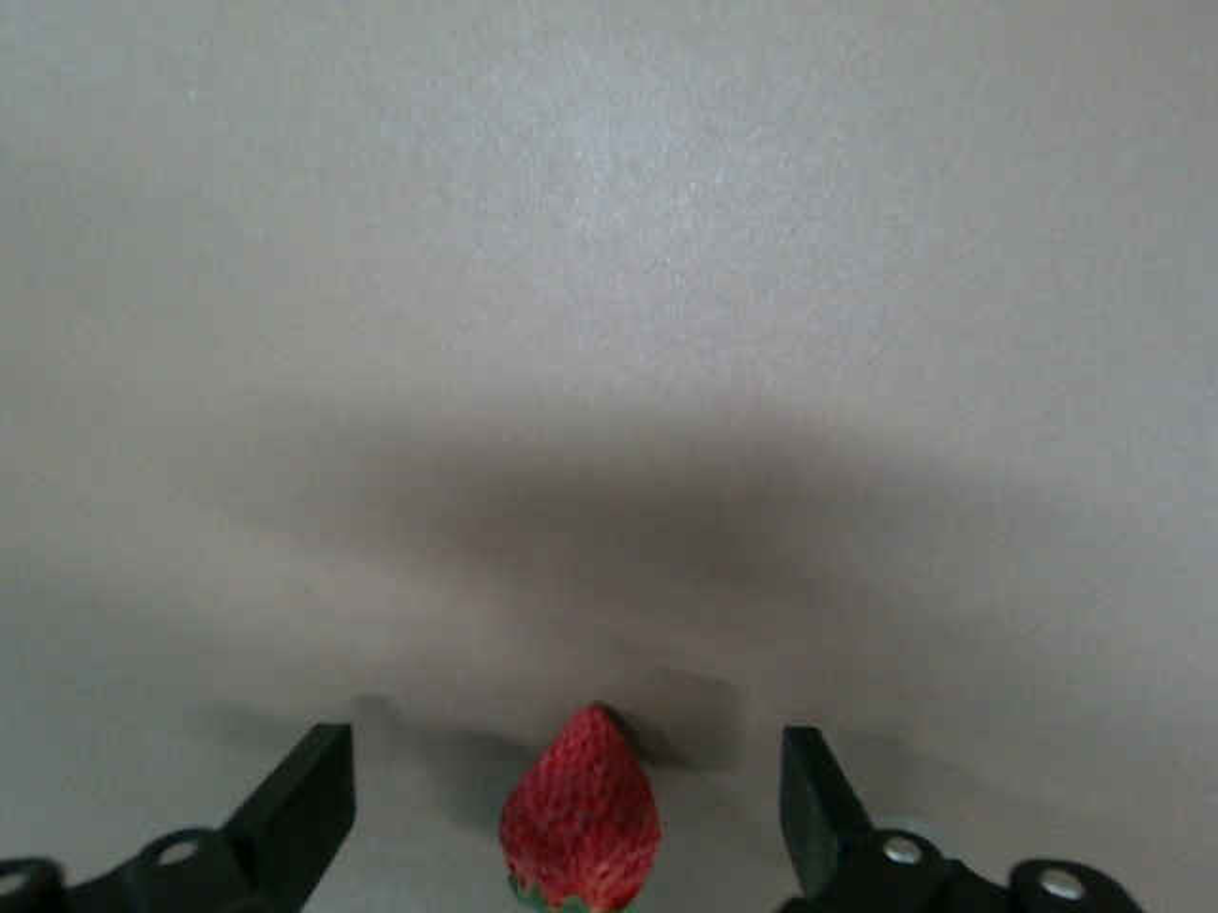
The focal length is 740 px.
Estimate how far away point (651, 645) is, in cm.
15.5
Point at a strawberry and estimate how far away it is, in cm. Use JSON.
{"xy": [581, 818], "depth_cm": 13.9}
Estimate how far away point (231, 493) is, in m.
0.156
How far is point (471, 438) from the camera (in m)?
0.151
